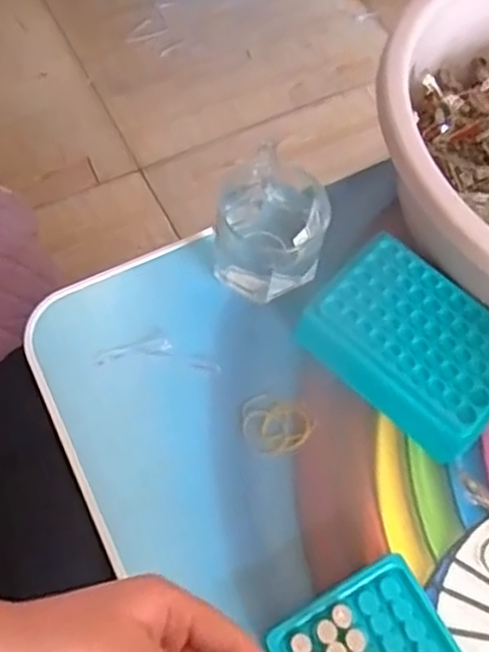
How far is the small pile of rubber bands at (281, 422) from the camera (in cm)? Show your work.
Endpoints: (241, 425), (312, 426)
Actual size ≈ 4.8 cm
Size in pixels = √((312 - 241)² + (426 - 425)²) = 71 px
Focal length ≈ 720 px
Depth = focal length · actual size / size in pixels = 720 · 4.8 / 71 = 48.7 cm
